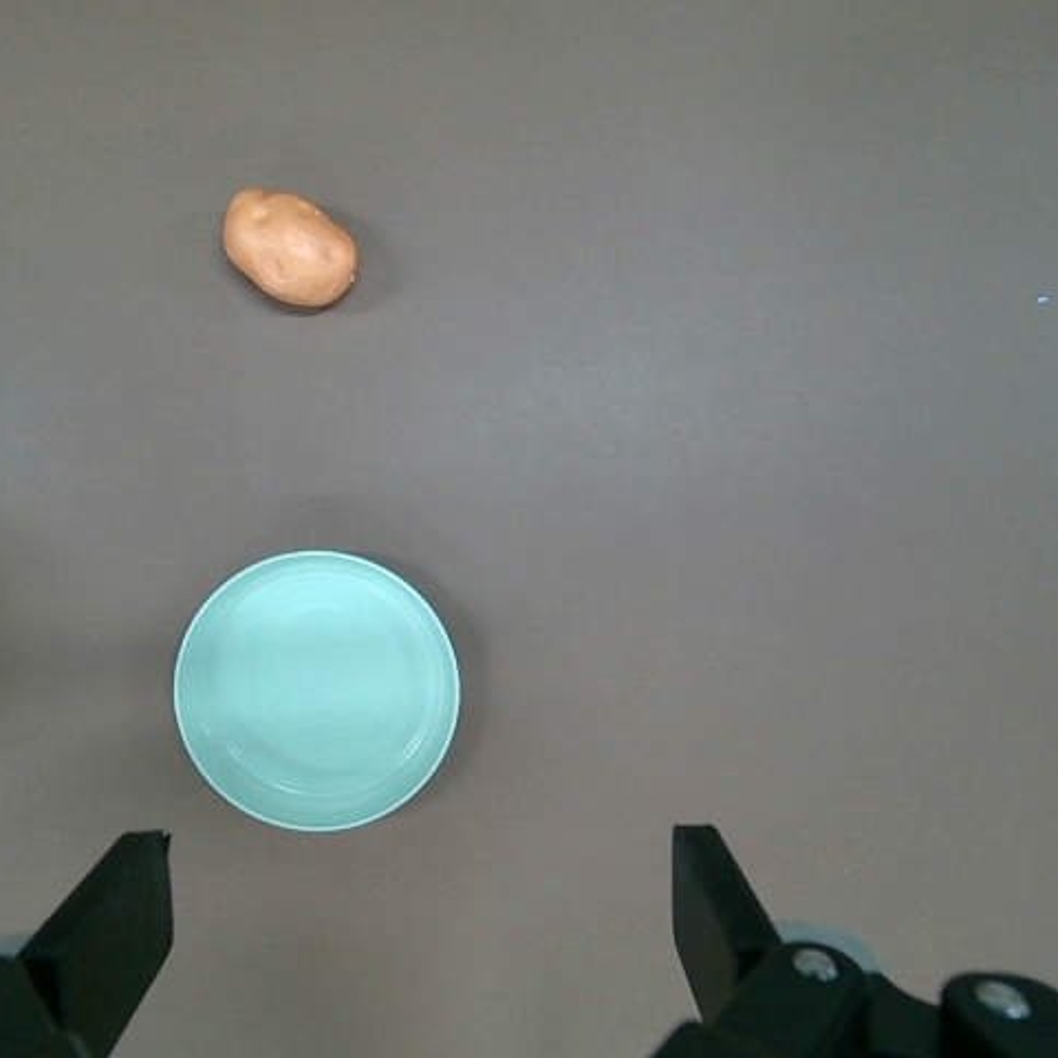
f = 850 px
Q: Judging by the image, how wide do you think the pale green plate is? Roughly is fine.
A: 20 centimeters
Q: Could you estimate how far the pale green plate is from the camera? Roughly is fine.
A: 61 centimeters
